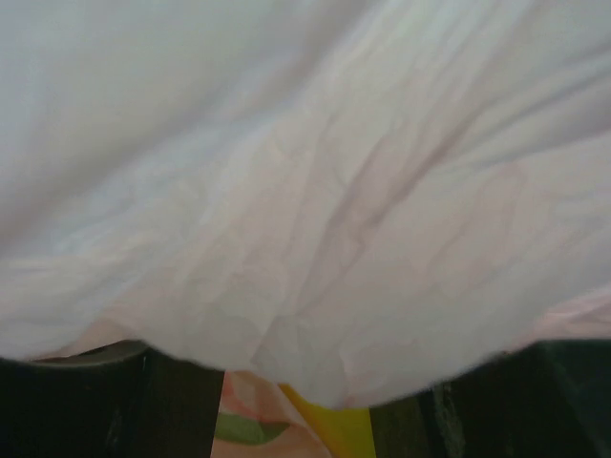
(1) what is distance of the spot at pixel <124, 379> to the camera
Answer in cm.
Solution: About 6.0 cm.
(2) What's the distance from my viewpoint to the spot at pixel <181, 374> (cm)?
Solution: I'd say 8.6 cm.
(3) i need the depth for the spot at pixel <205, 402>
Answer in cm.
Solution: It's 10.5 cm away.
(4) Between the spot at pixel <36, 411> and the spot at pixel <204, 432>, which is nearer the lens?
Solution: The spot at pixel <36, 411> is closest.
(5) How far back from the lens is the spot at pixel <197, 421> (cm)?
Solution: It's roughly 9.7 cm from the lens.
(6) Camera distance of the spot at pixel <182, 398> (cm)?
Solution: It's 8.6 cm away.
